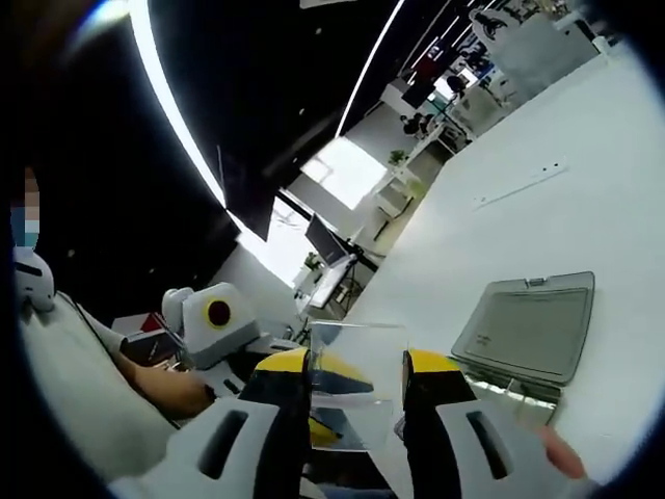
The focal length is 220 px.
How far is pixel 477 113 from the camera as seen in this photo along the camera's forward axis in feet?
5.04

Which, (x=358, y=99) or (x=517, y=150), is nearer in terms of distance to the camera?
(x=517, y=150)

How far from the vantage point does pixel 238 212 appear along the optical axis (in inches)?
43.21

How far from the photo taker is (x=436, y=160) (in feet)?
12.11

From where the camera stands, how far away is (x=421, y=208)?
3.158ft

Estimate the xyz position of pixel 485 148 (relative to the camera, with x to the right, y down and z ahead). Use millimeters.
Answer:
(548, -424, 687)

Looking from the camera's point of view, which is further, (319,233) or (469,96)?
(469,96)

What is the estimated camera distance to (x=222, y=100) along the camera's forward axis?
1711 mm

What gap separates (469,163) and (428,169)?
3.27 metres

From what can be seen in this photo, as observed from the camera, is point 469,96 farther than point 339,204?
No

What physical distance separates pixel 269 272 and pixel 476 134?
12.950 ft

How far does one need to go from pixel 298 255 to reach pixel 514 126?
3.95m

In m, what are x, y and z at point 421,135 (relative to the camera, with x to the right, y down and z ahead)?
(1.560, -2.570, 4.123)

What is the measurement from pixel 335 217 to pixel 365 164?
1.48m

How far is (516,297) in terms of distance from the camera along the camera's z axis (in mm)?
218

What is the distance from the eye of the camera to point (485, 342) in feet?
0.70

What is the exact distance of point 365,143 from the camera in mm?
4840

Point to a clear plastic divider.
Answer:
(351, 383)
